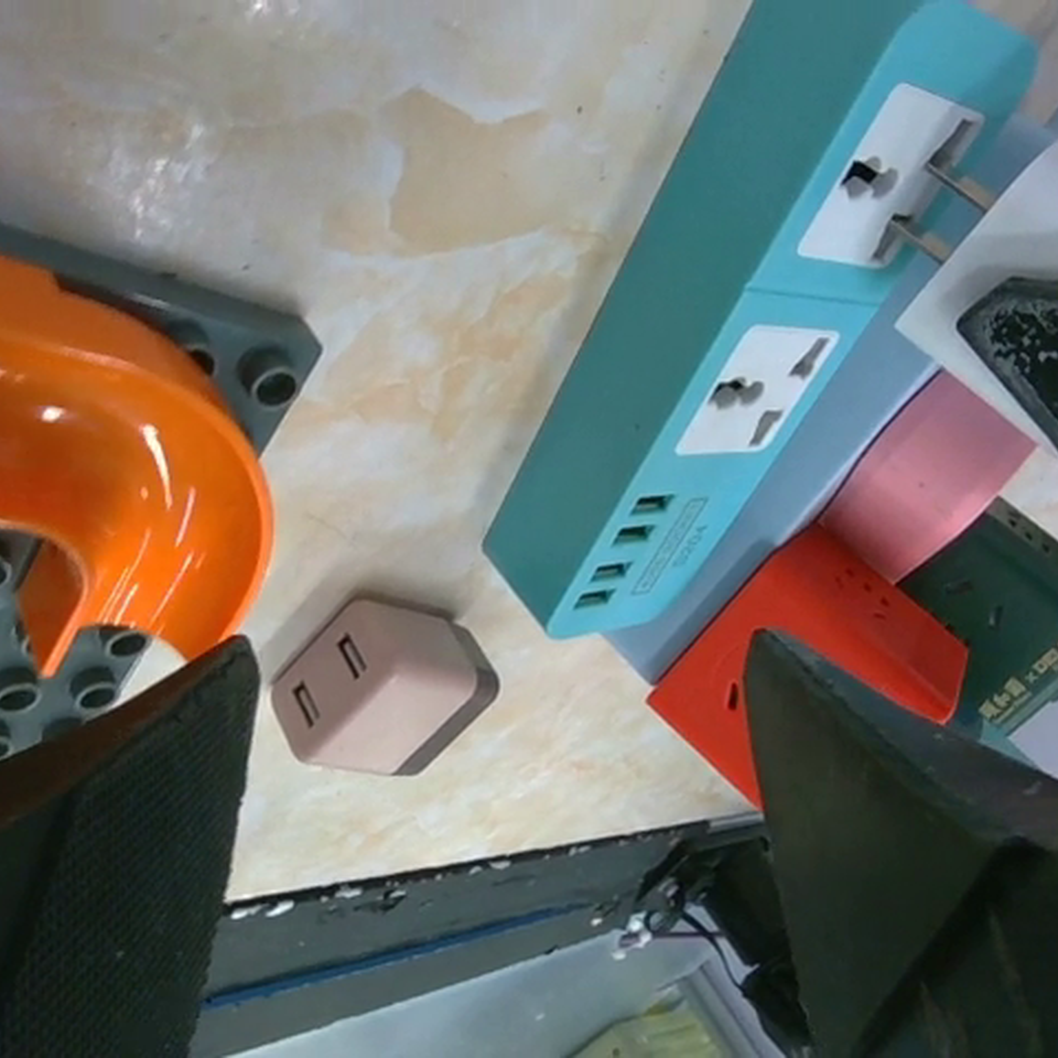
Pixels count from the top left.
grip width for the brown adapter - 5.2 cm
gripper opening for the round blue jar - no round blue jar visible
